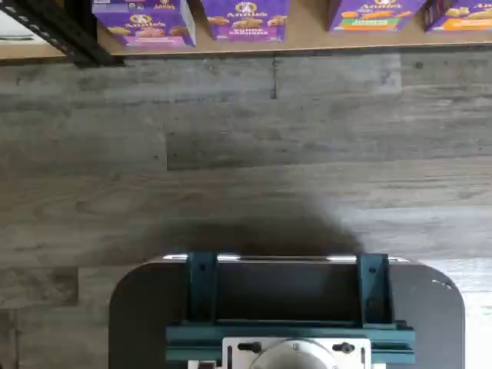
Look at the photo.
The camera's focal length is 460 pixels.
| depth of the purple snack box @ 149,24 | 776 millimeters |
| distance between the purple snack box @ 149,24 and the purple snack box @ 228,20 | 134 millimeters |
